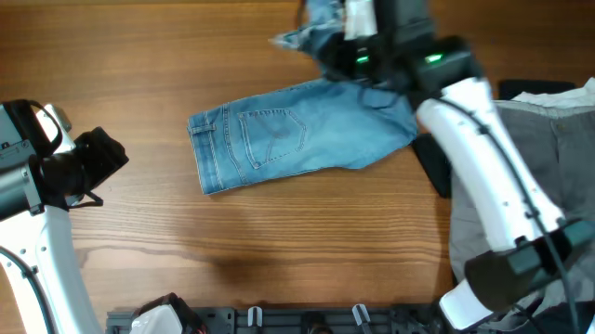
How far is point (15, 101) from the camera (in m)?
0.493
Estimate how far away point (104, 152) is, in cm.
59.8
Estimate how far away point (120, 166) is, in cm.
62.2
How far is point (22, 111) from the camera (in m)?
0.497
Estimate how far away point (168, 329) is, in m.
0.638
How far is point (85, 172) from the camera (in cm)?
57.0
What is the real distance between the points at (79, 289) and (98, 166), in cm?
22.4
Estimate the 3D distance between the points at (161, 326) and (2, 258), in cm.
27.2
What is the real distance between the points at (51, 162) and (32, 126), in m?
0.068
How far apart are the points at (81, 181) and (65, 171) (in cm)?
3.8
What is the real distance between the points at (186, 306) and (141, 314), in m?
0.082
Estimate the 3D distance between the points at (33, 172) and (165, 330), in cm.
31.3
